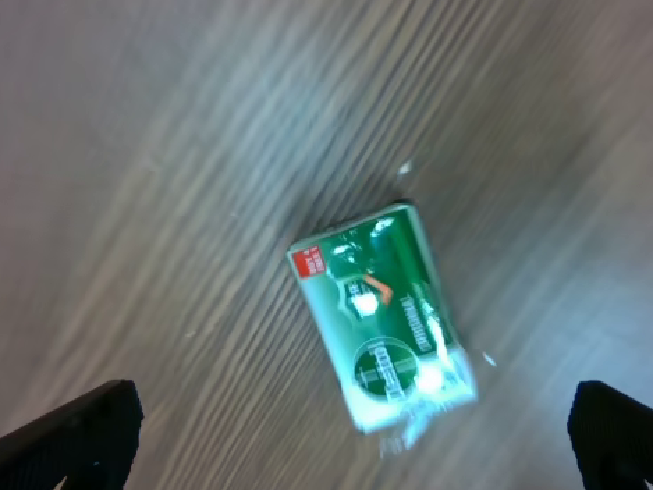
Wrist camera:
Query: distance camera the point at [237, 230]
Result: 21.2 centimeters
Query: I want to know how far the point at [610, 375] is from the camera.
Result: 20.5 centimeters
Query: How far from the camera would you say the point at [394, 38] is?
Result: 18.6 centimeters
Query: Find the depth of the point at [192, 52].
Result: 19.7 centimeters
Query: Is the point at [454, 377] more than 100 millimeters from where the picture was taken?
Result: yes
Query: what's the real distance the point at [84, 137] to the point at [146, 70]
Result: 4.3 centimeters
